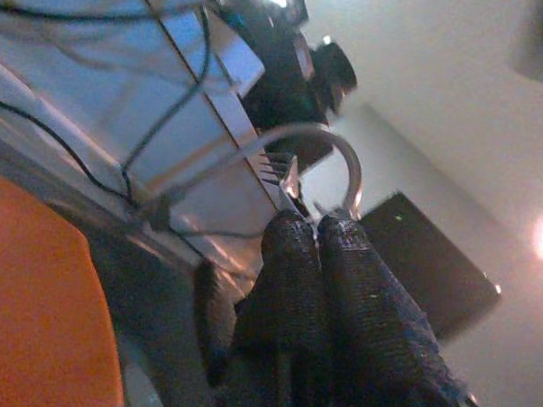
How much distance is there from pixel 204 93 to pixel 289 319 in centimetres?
47.7

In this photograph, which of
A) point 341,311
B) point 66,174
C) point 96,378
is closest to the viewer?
point 341,311

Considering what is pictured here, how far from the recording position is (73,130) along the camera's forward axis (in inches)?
17.87

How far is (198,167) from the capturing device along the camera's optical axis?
608mm

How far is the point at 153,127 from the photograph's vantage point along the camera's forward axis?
50.8 cm

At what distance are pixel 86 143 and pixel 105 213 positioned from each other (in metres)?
0.094

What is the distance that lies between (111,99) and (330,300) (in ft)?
1.496

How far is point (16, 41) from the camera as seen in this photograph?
35.6cm

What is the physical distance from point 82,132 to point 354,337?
0.493 metres

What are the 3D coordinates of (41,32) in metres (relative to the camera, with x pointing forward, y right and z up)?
(0.356, -0.225, 0.168)

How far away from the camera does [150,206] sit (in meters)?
0.526

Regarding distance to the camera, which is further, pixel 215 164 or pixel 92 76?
pixel 215 164

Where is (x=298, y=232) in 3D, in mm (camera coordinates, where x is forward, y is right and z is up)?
(81, 6, -7)

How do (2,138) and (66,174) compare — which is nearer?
(2,138)

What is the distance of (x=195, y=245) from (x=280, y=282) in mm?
680

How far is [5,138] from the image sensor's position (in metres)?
0.370

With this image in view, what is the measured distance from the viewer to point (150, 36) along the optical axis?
0.400 metres

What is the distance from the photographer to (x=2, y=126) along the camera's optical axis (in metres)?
0.375

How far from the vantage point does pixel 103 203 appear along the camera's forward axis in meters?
0.492

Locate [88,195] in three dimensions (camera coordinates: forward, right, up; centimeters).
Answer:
(46.8, -23.4, 1.0)

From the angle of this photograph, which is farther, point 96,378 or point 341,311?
point 96,378

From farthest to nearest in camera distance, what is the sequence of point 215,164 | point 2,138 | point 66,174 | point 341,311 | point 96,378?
point 215,164 > point 66,174 > point 2,138 > point 96,378 > point 341,311

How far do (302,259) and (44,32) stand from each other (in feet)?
1.333
